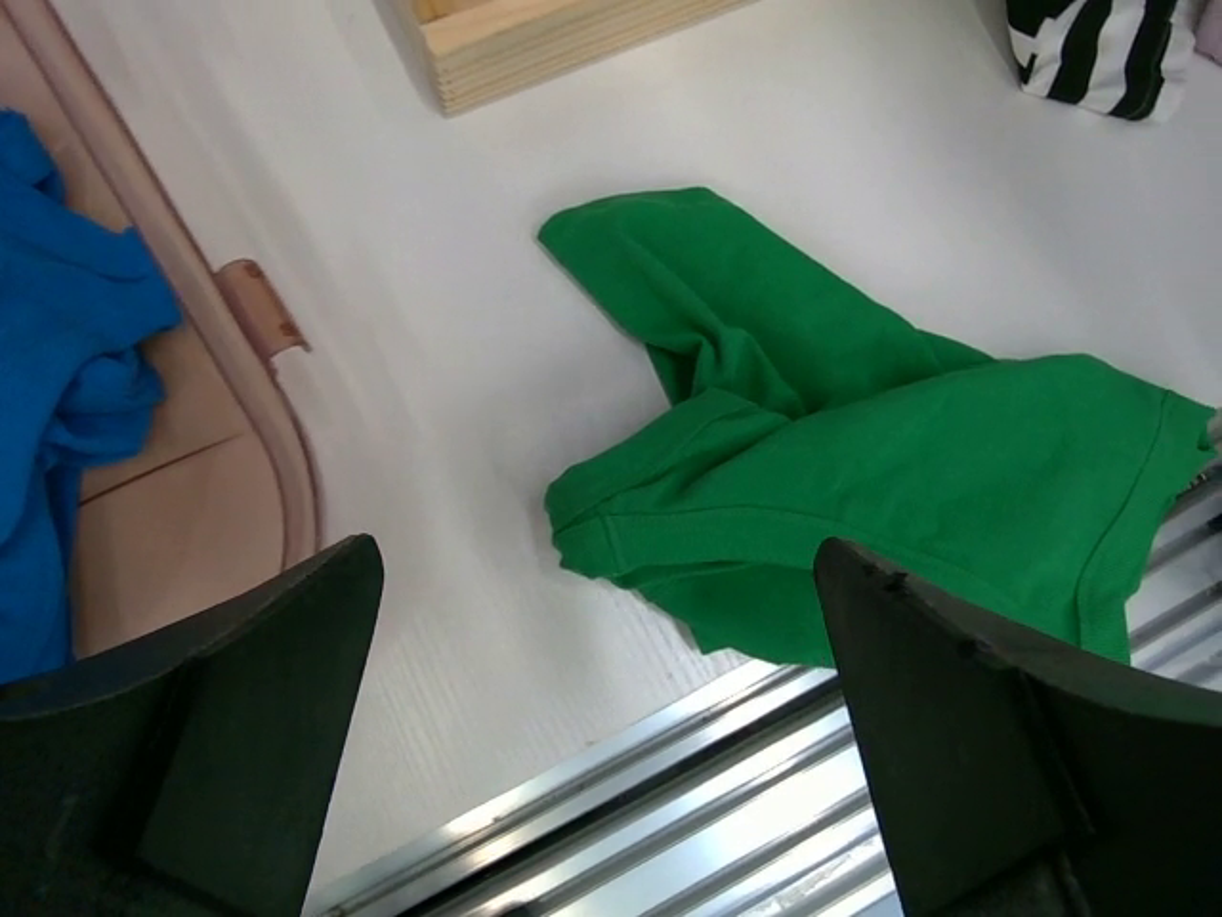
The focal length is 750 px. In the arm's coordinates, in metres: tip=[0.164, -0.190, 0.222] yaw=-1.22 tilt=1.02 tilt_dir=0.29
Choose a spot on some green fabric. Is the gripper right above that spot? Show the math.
Green fabric: at (1020, 482)
Spot straight below the gripper: (570, 570)
Offset right in the image ≈ 0.206 m
Offset up in the image ≈ 0.042 m
Image right, in the arm's axes = (cos(yaw), sin(yaw)) = (cos(-1.22), sin(-1.22)) = (0.344, -0.939)
Image up, in the arm's axes = (-sin(yaw), cos(yaw)) = (0.939, 0.344)
Move = offset right × image right + offset up × image up = 0.206 × (0.344, -0.939) + 0.042 × (0.939, 0.344) = (0.110, -0.179) m
Target = tip + move = (0.164, -0.190) + (0.110, -0.179) = (0.274, -0.369) m
Length of the move = √(0.110² + (-0.179)²) = 0.210 m
Lined up (within 0.02 m)? 0.210 ≥ 0.02, so no
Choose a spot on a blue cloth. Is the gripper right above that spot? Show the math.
Blue cloth: at (86, 295)
Spot straight below the gripper: (570, 570)
Offset right in the image ≈ -0.218 m
Offset up in the image ≈ 0.118 m
Image right, in the arm's axes = (cos(yaw), sin(yaw)) = (cos(-1.22), sin(-1.22)) = (0.344, -0.939)
Image up, in the arm's axes = (-sin(yaw), cos(yaw)) = (0.939, 0.344)
Move = offset right × image right + offset up × image up = -0.218 × (0.344, -0.939) + 0.118 × (0.939, 0.344) = (0.036, 0.245) m
Target = tip + move = (0.164, -0.190) + (0.036, 0.245) = (0.200, 0.055) m
Length of the move = √(0.036² + 0.245²) = 0.248 m
Lined up (within 0.02 m)? 0.248 ≥ 0.02, so no
